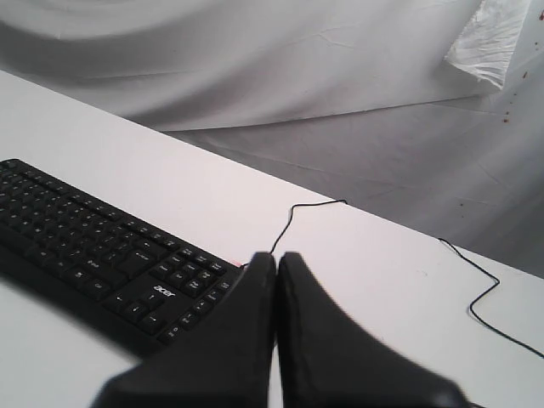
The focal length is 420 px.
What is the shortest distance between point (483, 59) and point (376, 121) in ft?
0.966

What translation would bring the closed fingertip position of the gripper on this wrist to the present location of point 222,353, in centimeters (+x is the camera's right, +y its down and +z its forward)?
(-0.9, -0.8, -5.5)

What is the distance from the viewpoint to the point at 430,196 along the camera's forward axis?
119.9 cm

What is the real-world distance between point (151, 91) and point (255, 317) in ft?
4.523

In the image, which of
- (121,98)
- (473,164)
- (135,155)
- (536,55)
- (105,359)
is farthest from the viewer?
(121,98)

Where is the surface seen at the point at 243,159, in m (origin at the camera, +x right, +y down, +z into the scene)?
(-0.091, -0.091, 1.362)

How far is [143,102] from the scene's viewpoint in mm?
1378

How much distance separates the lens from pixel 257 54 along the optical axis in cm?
122.0

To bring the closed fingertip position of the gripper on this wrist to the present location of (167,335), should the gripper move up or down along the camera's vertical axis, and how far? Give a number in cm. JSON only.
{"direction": "down", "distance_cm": 9.0}

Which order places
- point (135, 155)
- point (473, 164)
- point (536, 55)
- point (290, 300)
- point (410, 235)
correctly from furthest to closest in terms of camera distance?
point (473, 164)
point (536, 55)
point (135, 155)
point (410, 235)
point (290, 300)

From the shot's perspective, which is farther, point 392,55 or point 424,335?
point 392,55

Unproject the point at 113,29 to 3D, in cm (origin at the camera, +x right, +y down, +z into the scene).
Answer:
(-48.5, -48.5, 129.8)

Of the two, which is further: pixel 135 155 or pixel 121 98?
pixel 121 98

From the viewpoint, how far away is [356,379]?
0.185 ft

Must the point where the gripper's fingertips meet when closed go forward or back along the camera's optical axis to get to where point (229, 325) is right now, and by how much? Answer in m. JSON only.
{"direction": "back", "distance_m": 0.044}

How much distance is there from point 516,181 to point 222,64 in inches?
34.68

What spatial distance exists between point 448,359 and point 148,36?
3.927ft

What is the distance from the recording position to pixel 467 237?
119.6 centimetres

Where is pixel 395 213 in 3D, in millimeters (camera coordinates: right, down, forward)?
(368, 79, 1245)

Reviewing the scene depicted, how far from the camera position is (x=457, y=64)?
105.2 centimetres

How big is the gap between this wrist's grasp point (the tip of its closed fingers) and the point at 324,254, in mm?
450

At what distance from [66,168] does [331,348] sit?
0.636 metres

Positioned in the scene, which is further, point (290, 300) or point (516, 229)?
point (516, 229)

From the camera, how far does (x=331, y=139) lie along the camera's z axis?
49.00 inches

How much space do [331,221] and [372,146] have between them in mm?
617

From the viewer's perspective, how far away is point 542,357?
46.4cm

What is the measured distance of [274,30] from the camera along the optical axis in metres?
1.178
